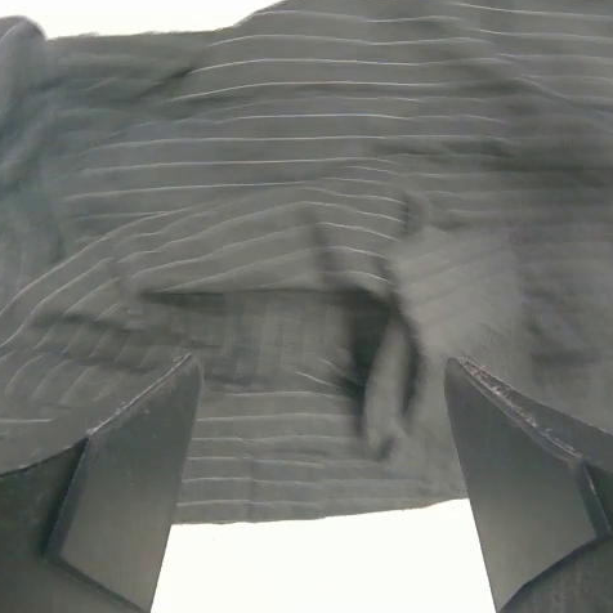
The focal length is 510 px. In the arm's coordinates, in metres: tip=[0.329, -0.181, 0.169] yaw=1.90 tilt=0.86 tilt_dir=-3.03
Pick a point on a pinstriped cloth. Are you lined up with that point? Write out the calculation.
Pinstriped cloth: at (331, 195)
Going straight down, the gripper lands at: (266, 330)
Gap right in the image ≈ 0.032 m
Gap up in the image ≈ 0.072 m
Image right, in the arm's axes = (cos(yaw), sin(yaw)) = (cos(1.90), sin(1.90)) = (-0.323, 0.946)
Image up, in the arm's axes = (-sin(yaw), cos(yaw)) = (-0.946, -0.323)
Move = gap right * image right + gap up * image up = 0.032 * (-0.323, 0.946) + 0.072 * (-0.946, -0.323) = (-0.078, 0.007) m
Goal = tip + move = (0.329, -0.181) + (-0.078, 0.007) = (0.251, -0.174) m
Distance to move = sqrt((-0.078)^2 + 0.007^2) = 0.078 m
Lined up (within 0.02 m)? 0.078 >= 0.02, so no
